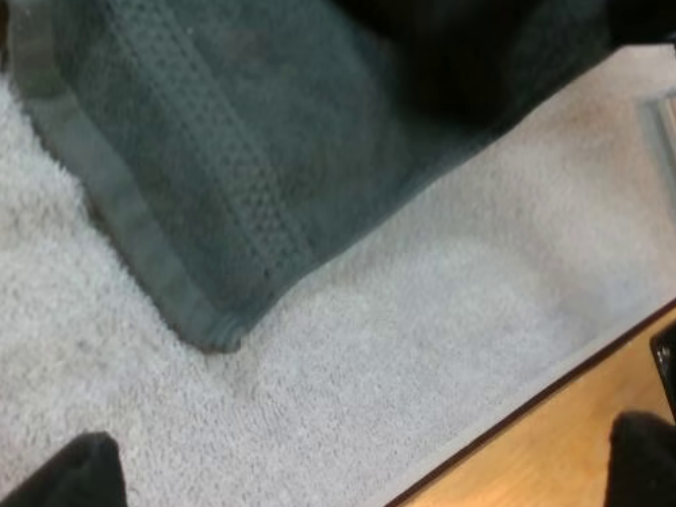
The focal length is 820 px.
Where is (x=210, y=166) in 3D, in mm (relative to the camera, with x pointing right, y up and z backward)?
(-44, 30, -284)

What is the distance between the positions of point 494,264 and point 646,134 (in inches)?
8.05

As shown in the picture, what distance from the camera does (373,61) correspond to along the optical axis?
1.147 feet

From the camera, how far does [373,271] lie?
0.344m

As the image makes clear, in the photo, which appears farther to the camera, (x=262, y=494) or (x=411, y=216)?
(x=411, y=216)

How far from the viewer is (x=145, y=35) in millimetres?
285

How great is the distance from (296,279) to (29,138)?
104 millimetres

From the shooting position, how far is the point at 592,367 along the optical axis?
0.441 meters

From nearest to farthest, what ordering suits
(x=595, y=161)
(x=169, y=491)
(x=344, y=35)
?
(x=169, y=491) → (x=344, y=35) → (x=595, y=161)

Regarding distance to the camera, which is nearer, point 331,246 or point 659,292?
point 331,246

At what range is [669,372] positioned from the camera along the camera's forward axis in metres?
0.480

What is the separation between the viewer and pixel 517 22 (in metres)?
0.315

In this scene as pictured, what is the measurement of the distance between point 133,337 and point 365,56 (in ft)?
0.522

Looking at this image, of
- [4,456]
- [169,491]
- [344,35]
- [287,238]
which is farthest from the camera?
[344,35]

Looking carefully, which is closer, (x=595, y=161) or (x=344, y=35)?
(x=344, y=35)

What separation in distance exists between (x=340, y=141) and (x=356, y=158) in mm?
10

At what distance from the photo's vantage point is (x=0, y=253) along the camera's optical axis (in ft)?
0.787

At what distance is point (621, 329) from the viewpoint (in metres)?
0.470

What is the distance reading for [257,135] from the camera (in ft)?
0.984

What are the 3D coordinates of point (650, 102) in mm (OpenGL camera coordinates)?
(206, 100, -548)

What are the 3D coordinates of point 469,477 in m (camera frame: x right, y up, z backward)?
(0.057, -0.097, -0.357)

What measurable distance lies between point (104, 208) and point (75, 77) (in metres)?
0.043

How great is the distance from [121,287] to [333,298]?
91mm
